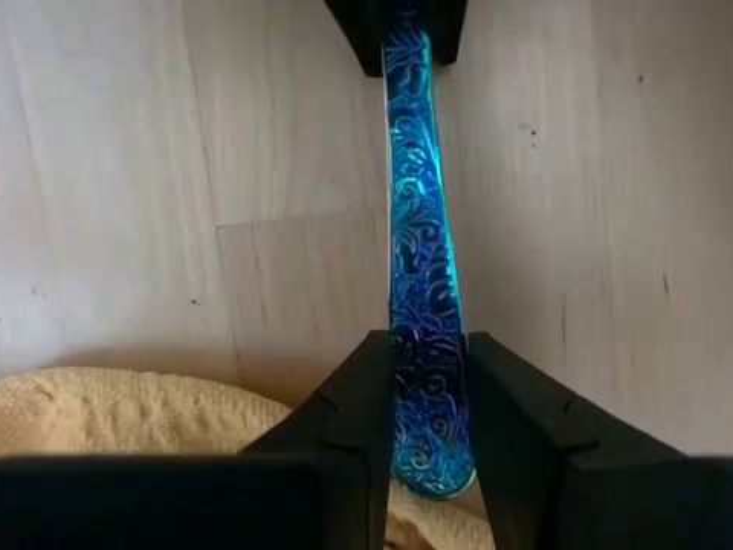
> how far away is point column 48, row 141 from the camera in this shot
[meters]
0.130 meters
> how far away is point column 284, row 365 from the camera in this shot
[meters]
0.127 meters
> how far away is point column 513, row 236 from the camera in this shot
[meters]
0.114 meters
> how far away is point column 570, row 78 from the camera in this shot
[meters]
0.108 meters
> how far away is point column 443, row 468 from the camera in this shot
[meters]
0.103 meters
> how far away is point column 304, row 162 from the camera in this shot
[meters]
0.120 meters
